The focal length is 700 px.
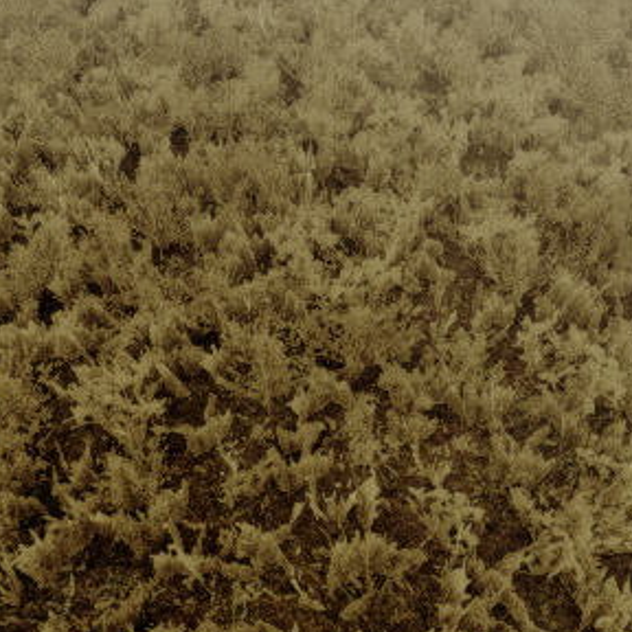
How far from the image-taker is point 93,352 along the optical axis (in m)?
4.88

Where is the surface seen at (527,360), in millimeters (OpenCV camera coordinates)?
(1391, 269, 4671)

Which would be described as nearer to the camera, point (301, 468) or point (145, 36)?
point (301, 468)

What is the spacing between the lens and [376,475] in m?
4.31

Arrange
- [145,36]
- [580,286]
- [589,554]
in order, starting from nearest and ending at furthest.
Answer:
[589,554]
[580,286]
[145,36]

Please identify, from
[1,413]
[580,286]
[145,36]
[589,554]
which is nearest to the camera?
[589,554]

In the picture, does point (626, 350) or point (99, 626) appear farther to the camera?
point (626, 350)

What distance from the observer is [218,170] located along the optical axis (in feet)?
17.2

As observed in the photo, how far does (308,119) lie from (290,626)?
3.83m

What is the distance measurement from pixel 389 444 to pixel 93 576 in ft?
5.79

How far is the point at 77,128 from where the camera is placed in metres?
5.99

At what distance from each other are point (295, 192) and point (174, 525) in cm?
267

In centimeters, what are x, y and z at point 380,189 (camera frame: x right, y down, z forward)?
(53, -105, 562)

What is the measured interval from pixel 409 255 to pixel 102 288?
2225mm

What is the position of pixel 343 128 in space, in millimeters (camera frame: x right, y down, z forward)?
(229, -1600, 5756)

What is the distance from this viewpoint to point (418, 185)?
527cm

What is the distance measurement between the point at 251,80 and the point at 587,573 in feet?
14.0

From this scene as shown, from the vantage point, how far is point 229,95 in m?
6.10

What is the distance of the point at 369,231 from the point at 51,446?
2480 mm

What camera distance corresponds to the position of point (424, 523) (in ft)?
13.4

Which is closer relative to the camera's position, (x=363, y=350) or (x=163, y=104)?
(x=363, y=350)

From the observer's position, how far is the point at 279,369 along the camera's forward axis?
4585 mm

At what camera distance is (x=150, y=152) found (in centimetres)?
606
